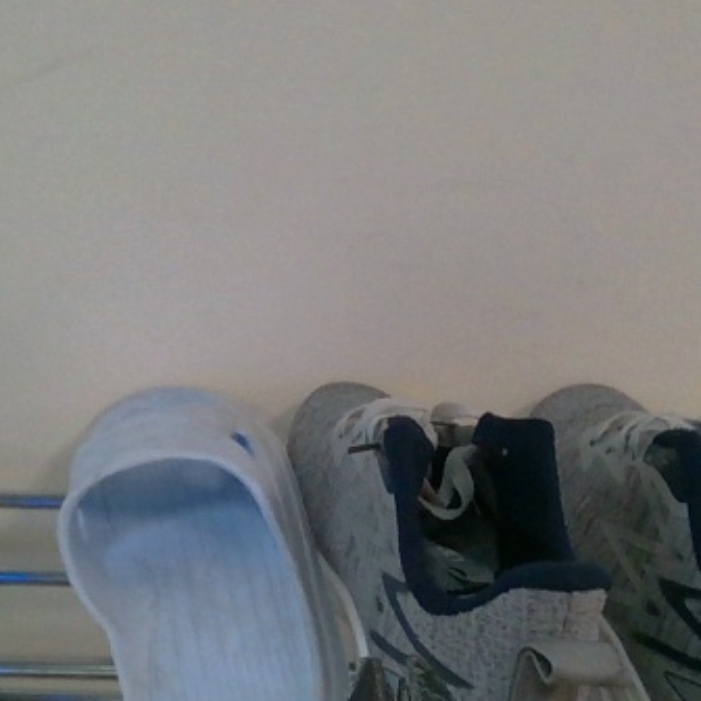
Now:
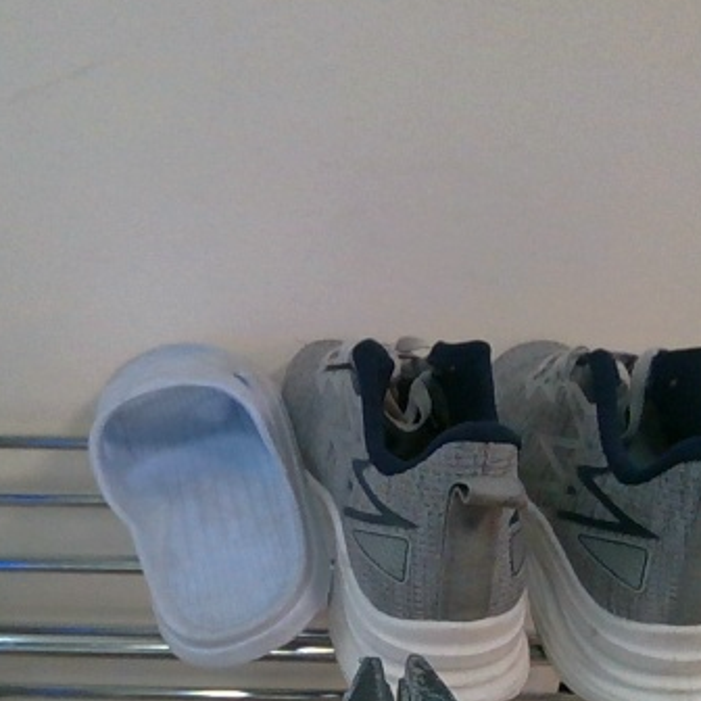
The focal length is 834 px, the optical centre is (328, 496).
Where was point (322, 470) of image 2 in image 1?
[340, 563]
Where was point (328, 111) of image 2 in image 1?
[345, 119]
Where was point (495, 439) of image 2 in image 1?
[580, 586]
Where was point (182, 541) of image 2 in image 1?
[170, 648]
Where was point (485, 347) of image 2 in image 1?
[547, 429]
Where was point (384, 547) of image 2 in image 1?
out of view
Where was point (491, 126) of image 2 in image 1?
[539, 137]
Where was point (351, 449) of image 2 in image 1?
[380, 557]
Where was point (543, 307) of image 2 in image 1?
[591, 346]
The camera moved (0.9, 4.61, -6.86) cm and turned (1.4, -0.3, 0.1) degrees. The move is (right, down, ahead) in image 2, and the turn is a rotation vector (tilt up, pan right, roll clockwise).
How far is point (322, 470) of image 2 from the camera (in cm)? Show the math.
In image 1: (340, 563)
Lens distortion: small
Without the rotation = (340, 563) rotated by (-1.4, 0.3, -0.1) degrees = (345, 584)
Parallax in y = 584 - 470 = 114 px
Pixels from centre = 584 - 496 = 88 px
Depth = (focal length · move down - pixels from centre · move ahead) / parallax = (834 · 4.61 - 88 · (-6.86)) / 114 = (3844.74 - (-603.68)) / 114 = 4448.42 / 114 = 39.0 cm
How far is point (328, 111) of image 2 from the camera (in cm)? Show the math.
In image 1: (345, 119)
Lens distortion: small
Without the rotation = (345, 119) rotated by (-1.4, 0.3, -0.1) degrees = (349, 143)
Parallax in y = 143 - 111 = 32 px
Pixels from centre = 143 - 496 = -353 px
Depth = (focal length · move down - pixels from centre · move ahead) / parallax = (834 · 4.61 - (-353) · (-6.86)) / 32 = (3844.74 - 2421.58) / 32 = 1423.16 / 32 = 44.5 cm
